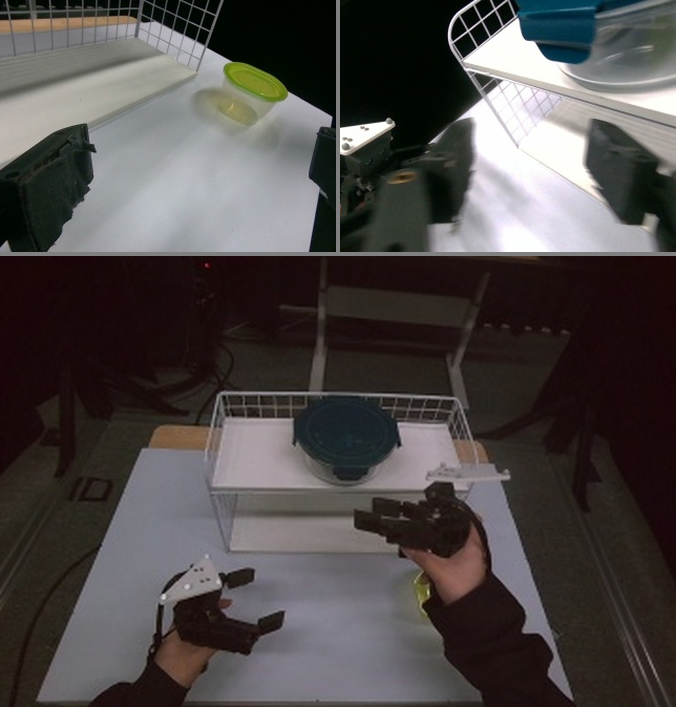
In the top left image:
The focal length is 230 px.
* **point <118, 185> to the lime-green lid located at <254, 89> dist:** 21.5 cm
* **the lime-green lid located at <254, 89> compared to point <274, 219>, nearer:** point <274, 219>
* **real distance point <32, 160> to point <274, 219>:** 23.5 cm
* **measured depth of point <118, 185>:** 21.3 cm
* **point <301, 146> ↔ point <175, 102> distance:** 20.9 cm
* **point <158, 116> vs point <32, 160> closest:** point <32, 160>
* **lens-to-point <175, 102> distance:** 34.5 cm
